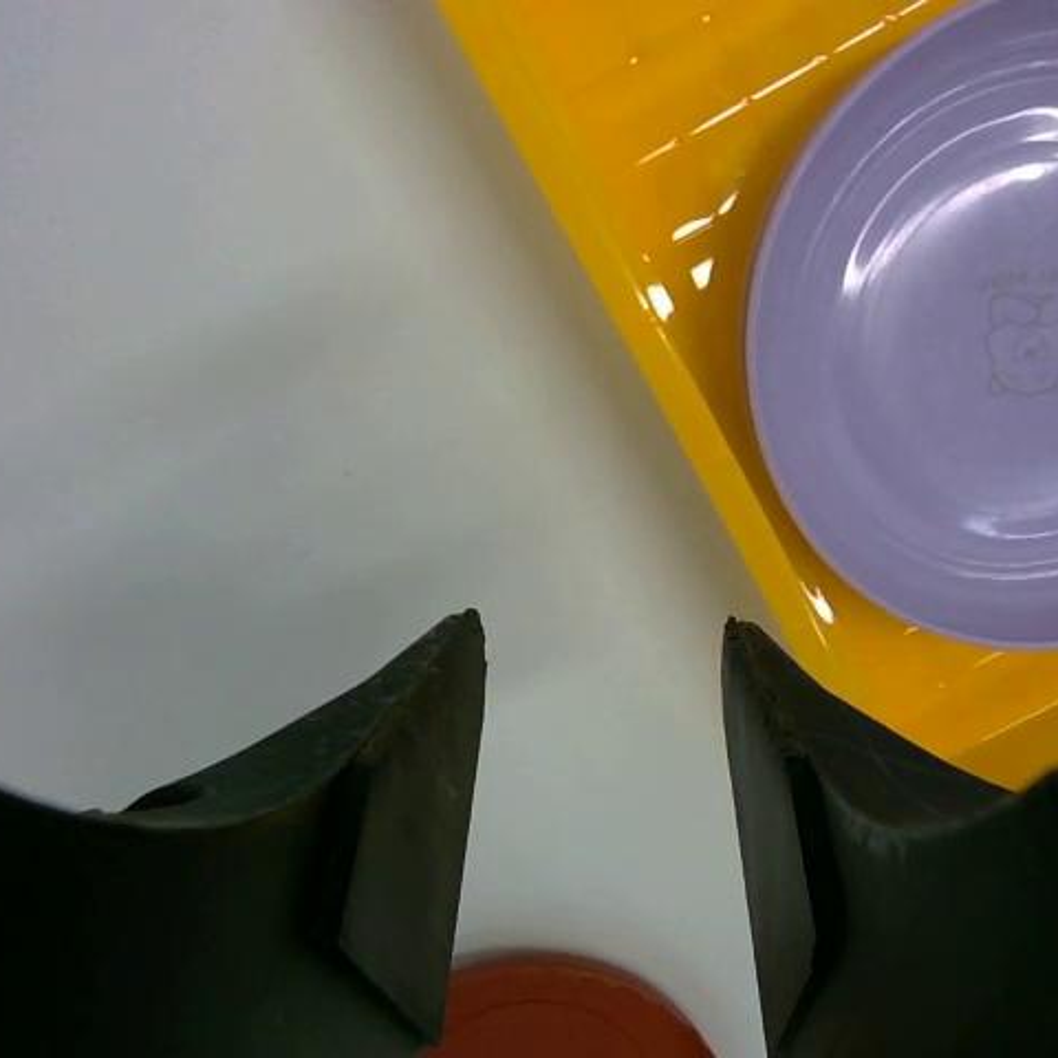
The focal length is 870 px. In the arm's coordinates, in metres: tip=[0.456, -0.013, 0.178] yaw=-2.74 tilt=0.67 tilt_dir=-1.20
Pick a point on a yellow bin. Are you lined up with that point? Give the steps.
Yellow bin: pixel (655, 115)
Going straight down, the gripper lands at: (614, 489)
Offset right in the picture ≈ 0.016 m
Offset up in the picture ≈ 0.122 m
Picture right, in the arm's axes = (cos(yaw), sin(yaw)) = (cos(-2.74), sin(-2.74)) = (-0.920, -0.391)
Picture up, in the arm's axes = (-sin(yaw), cos(yaw)) = (0.391, -0.920)
Move = offset right × picture right + offset up × picture up = 0.016 × (-0.920, -0.391) + 0.122 × (0.391, -0.920) = (0.033, -0.118) m
New position = tip + move = (0.456, -0.013) + (0.033, -0.118) = (0.489, -0.131) m
Length of the move = √(0.033² + (-0.118)²) = 0.123 m
Lined up (within 0.02 m)? 0.123 ≥ 0.02, so no
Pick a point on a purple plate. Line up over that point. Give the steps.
Purple plate: pixel (1048, 296)
Going straight down, the gripper lands at: (614, 489)
Offset right in the picture ≈ 0.144 m
Offset up in the picture ≈ 0.065 m
Picture right, in the arm's axes = (cos(yaw), sin(yaw)) = (cos(-2.74), sin(-2.74)) = (-0.920, -0.391)
Picture up, in the arm's axes = (-sin(yaw), cos(yaw)) = (0.391, -0.920)
Move = offset right × picture right + offset up × picture up = 0.144 × (-0.920, -0.391) + 0.065 × (0.391, -0.920) = (-0.107, -0.116) m
New position = tip + move = (0.456, -0.013) + (-0.107, -0.116) = (0.349, -0.129) m
Length of the move = √((-0.107)² + (-0.116)²) = 0.158 m
Lined up to begin with (within 0.02 m)? 0.158 ≥ 0.02, so no
